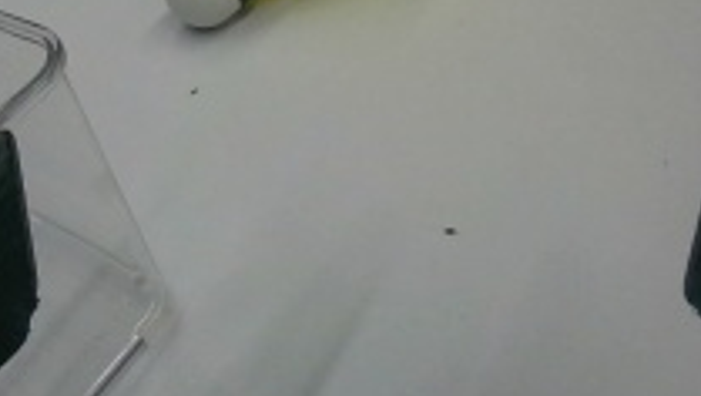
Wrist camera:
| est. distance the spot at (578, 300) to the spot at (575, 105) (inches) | 2.6 |
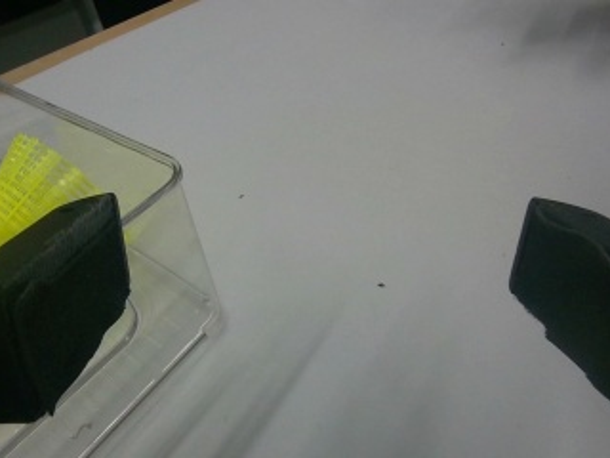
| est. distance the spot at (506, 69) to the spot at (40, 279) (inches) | 13.9 |
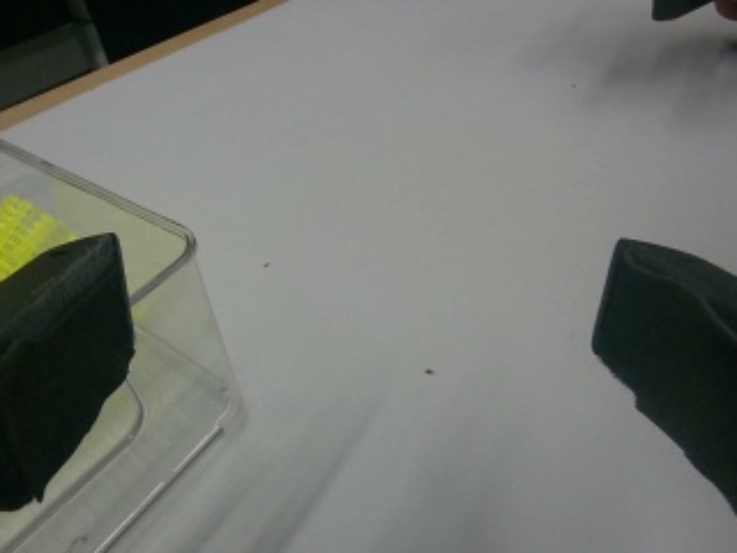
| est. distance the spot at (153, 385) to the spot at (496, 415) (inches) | 4.5 |
